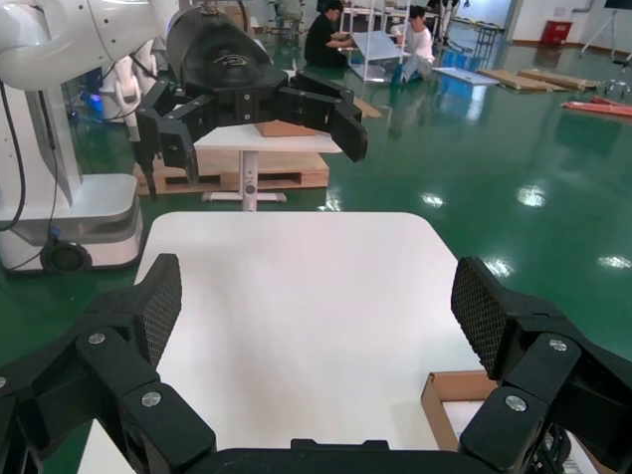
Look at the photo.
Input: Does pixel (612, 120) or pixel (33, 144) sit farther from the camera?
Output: pixel (612, 120)
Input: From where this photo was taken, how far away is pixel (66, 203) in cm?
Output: 171 centimetres
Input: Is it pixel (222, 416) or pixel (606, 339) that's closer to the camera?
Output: pixel (222, 416)
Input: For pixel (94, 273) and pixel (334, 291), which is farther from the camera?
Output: pixel (94, 273)
